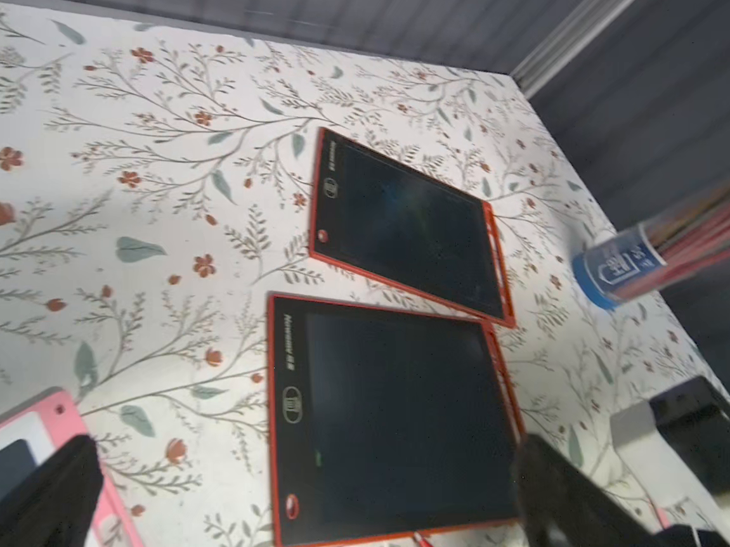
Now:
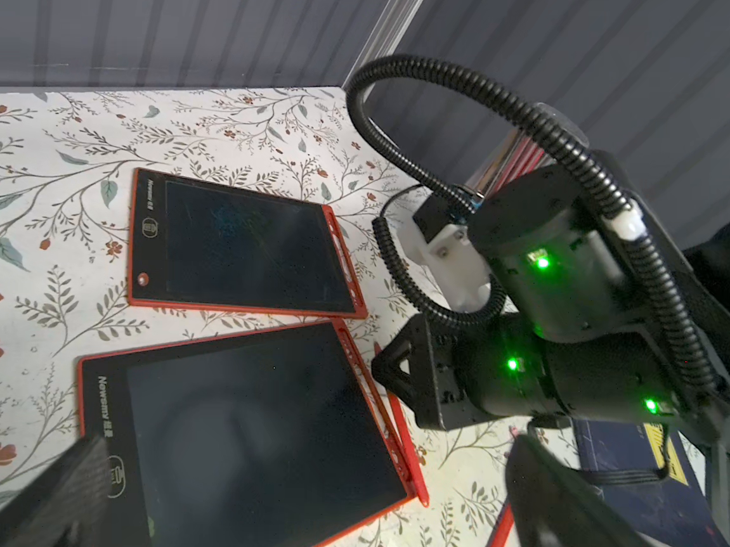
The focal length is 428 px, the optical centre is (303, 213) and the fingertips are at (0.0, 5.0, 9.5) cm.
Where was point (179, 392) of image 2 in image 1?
[346, 348]
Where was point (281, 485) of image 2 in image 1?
[423, 459]
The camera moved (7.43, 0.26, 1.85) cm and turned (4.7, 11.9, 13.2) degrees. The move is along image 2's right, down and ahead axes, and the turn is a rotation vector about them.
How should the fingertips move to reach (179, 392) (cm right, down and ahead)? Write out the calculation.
Same point in image 1: (346, 348)
Lens distortion: small
With the camera's turn undone = (346, 348) rotated by (-4.7, -11.9, -13.2) degrees = (292, 383)
Parallax in x = 292 − 179 = 113 px
Pixels from centre = 292 − 303 = -11 px
Depth = (focal length × move right − pixels from centre × move ahead) / parallax = (428 × 7.43 − (-11) × 1.85) / 113 = (3180.04 − (-20.35)) / 113 = 3200.39 / 113 = 28.3 cm
Right of the camera ≈ -8.2 cm
Down from the camera ≈ 11.1 cm
Offset = (right, down, depth) − fingertips = (-8.2, 11.1, 28.3) − (0.0, 5.0, 9.5) = (-8.2, 6.1, 18.8) cm
Between the fingers? no
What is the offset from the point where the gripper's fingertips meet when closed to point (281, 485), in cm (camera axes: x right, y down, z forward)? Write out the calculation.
Same point in image 1: (423, 459)
Lens distortion: small
With the camera's turn undone = (423, 459) rotated by (-4.7, -11.9, -13.2) degrees = (391, 470)
Parallax in x = 391 − 281 = 110 px
Pixels from centre = 391 − 303 = 88 px
Depth = (focal length × move right − pixels from centre × move ahead) / parallax = (428 × 7.43 − 88 × 1.85) / 110 = (3180.04 − 162.8) / 110 = 3017.24 / 110 = 27.4 cm
Right of the camera ≈ -1.5 cm
Down from the camera ≈ 16.3 cm
Offset = (right, down, depth) − fingertips = (-1.5, 16.3, 27.4) − (0.0, 5.0, 9.5) = (-1.5, 11.3, 17.9) cm
Between the fingers? no
